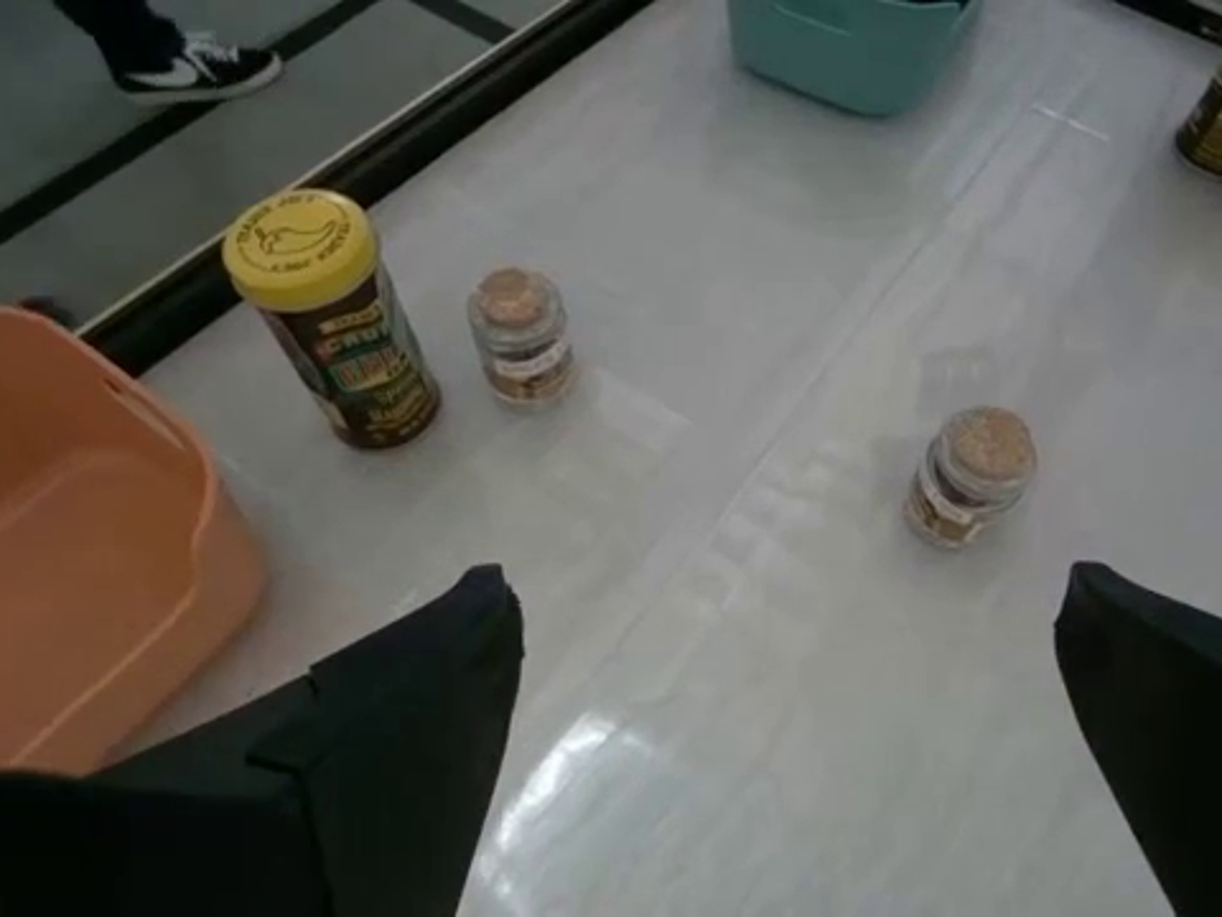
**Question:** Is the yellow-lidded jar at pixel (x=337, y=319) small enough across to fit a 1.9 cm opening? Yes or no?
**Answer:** no

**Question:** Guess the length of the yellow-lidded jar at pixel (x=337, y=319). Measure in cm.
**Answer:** 11.3 cm

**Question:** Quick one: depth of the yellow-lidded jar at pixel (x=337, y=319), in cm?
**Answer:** 29.6 cm

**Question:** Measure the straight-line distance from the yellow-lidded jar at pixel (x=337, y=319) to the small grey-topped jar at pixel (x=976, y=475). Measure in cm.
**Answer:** 24.3 cm

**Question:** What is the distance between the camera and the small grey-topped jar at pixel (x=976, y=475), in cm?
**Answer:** 31.3 cm

